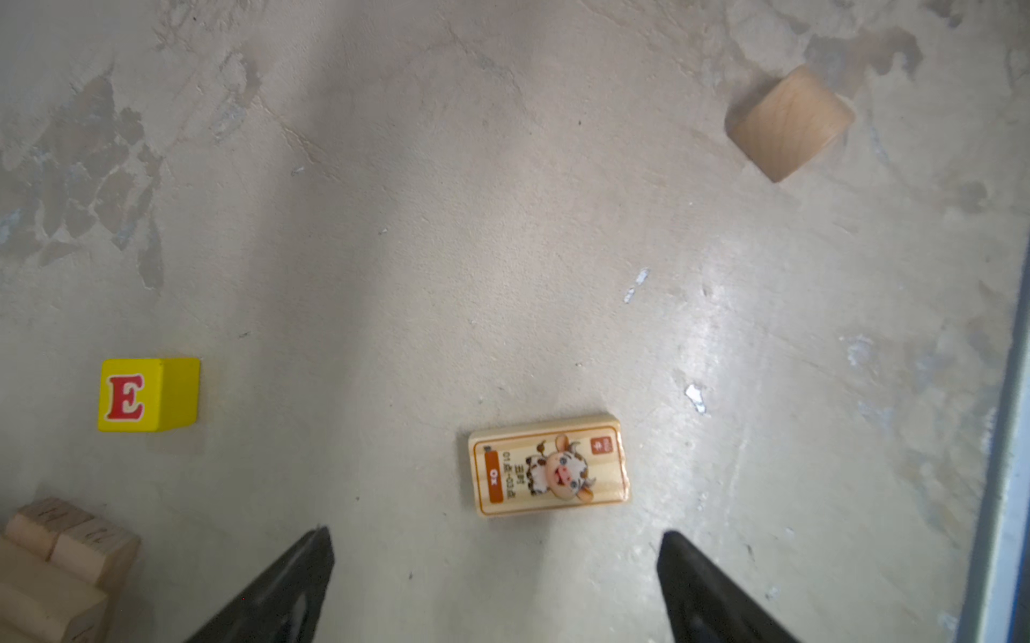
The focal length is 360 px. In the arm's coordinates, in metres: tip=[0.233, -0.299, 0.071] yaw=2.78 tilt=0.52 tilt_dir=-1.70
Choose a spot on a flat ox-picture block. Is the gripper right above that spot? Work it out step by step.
Flat ox-picture block: at (548, 467)
Where the gripper would land: (507, 453)
Error right in the image ≈ 0.016 m
Error up in the image ≈ -0.005 m
Image right, in the arm's axes = (cos(yaw), sin(yaw)) = (cos(2.78), sin(2.78)) = (-0.935, 0.354)
Image up, in the arm's axes = (-sin(yaw), cos(yaw)) = (-0.354, -0.935)
Move = error right × image right + error up × image up = 0.016 × (-0.935, 0.354) + (-0.005) × (-0.354, -0.935) = (-0.013, 0.010) m
Target = tip + move = (0.233, -0.299) + (-0.013, 0.010) = (0.220, -0.289) m
Distance to move = √((-0.013)² + 0.010²) = 0.016 m
Lined up (within 0.02 m)? 0.016 < 0.02, so yes
